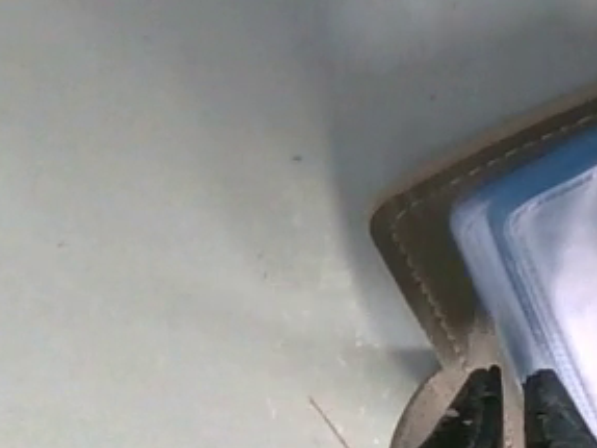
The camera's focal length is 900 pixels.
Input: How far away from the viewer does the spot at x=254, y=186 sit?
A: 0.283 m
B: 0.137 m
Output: B
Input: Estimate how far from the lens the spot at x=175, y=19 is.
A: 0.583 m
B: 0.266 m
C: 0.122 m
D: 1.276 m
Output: C
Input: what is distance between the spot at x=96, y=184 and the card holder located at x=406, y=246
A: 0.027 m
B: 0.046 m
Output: B
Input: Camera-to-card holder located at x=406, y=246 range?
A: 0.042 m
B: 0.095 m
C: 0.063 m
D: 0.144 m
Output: D
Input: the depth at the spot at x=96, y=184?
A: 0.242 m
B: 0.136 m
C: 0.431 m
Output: B
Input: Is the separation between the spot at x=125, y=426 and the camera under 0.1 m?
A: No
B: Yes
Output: A
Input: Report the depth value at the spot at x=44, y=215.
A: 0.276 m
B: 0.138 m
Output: B
